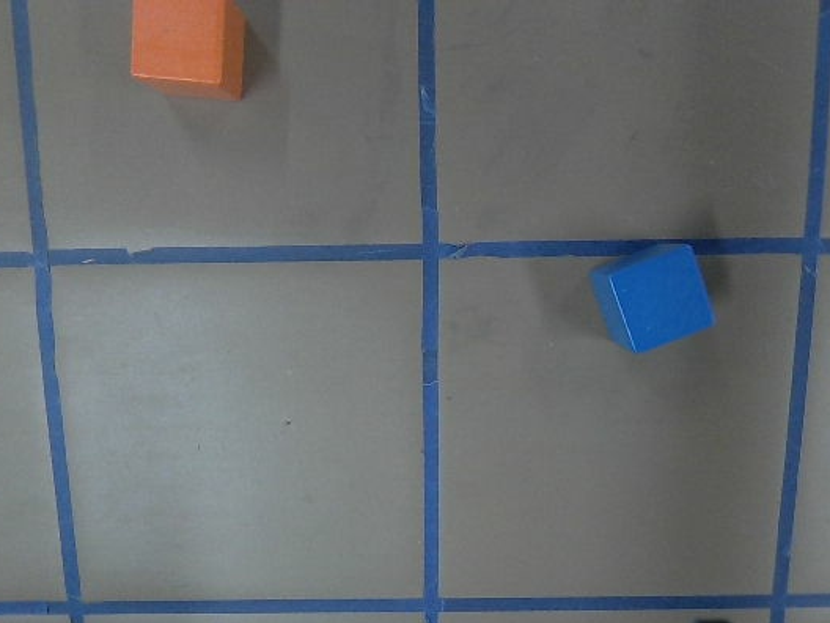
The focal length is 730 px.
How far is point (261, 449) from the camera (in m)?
0.48
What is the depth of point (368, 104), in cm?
43.7
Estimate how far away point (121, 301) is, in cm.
46.0
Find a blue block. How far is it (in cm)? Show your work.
Position in the image: (651, 291)
Edges: (604, 315), (702, 279)
Size in pixels = √((702 - 604)² + (315 - 279)²) = 104 px
Physical size ≈ 5.6 cm
Depth = focal length × physical size / size in pixels = 730 × 5.6 / 104 = 39.3 cm
